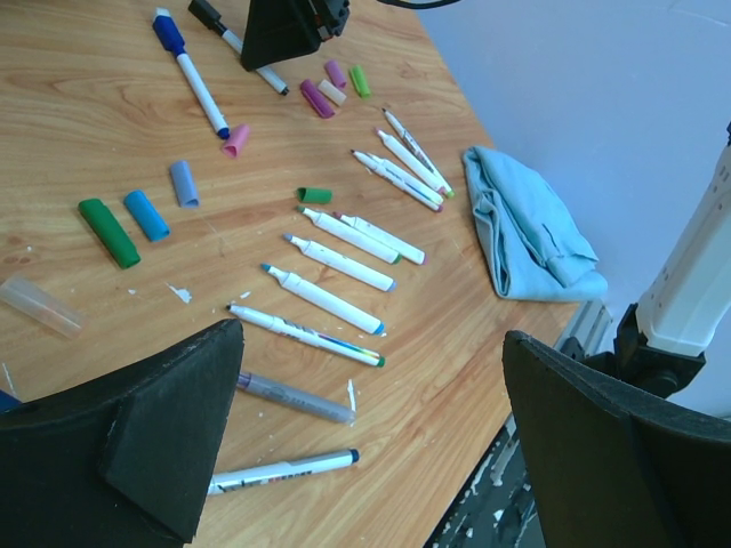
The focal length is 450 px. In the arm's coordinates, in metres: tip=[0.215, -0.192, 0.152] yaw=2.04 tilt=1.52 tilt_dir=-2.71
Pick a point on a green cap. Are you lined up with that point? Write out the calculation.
Green cap: pixel (308, 194)
Where the gripper would land if lowered straight down: (199, 430)
Offset right in the picture ≈ 0.035 m
Offset up in the picture ≈ 0.200 m
Picture right, in the arm's axes = (cos(yaw), sin(yaw)) = (cos(2.04), sin(2.04)) = (-0.452, 0.892)
Picture up, in the arm's axes = (-sin(yaw), cos(yaw)) = (-0.892, -0.452)
Move = offset right · picture right + offset up · picture up = 0.035 · (-0.452, 0.892) + 0.200 · (-0.892, -0.452) = (-0.194, -0.059) m
Target = tip + move = (0.215, -0.192) + (-0.194, -0.059) = (0.021, -0.251) m
Length of the move = √((-0.194)² + (-0.059)²) = 0.203 m
Lined up (within 0.02 m)? 0.203 ≥ 0.02, so no
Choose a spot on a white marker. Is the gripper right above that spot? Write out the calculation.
White marker: pixel (295, 284)
Where the gripper would land if lowered straight down: (199, 430)
Offset right in the picture ≈ 0.038 m
Offset up in the picture ≈ 0.111 m
Picture right, in the arm's axes = (cos(yaw), sin(yaw)) = (cos(2.04), sin(2.04)) = (-0.452, 0.892)
Picture up, in the arm's axes = (-sin(yaw), cos(yaw)) = (-0.892, -0.452)
Move = offset right · picture right + offset up · picture up = 0.038 · (-0.452, 0.892) + 0.111 · (-0.892, -0.452) = (-0.116, -0.016) m
Target = tip + move = (0.215, -0.192) + (-0.116, -0.016) = (0.099, -0.208) m
Length of the move = √((-0.116)² + (-0.016)²) = 0.117 m
Lined up (within 0.02 m)? 0.117 ≥ 0.02, so no
